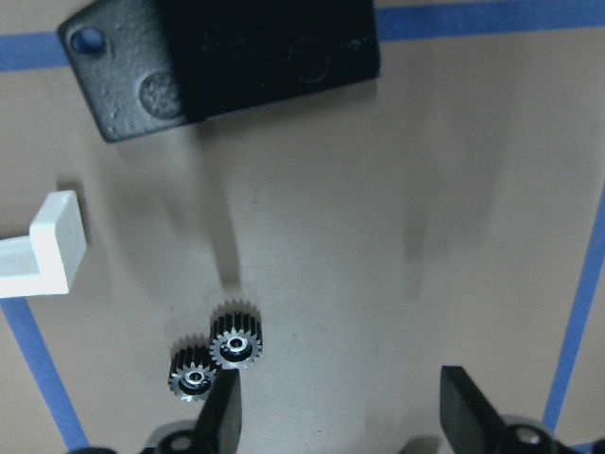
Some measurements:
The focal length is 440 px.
I need to line up with the bearing gear at pixel column 236, row 335. How far sideways? Measure in centimeters. Just the number. Use signs: + is right.
-4.0

How far left or right should I steer the arm to line up with the small black gear at pixel column 192, row 369? Measure in centimeters. Just the number. Use signs: + is right.
-5.9

How far is the bearing gear at pixel column 236, row 335 from the tool's pointing line, up or down, in the wrist camera image? Measure in centimeters. Just the number. Use signs: + is down.
-1.2

Teleop check — nudging the hand 3 cm forward, would it still be short of the bearing gear at pixel column 236, row 335?
no

What's the along-axis gap between the gripper tips and the small black gear at pixel column 192, row 369? Measure in centimeters. Just the number.
1.9

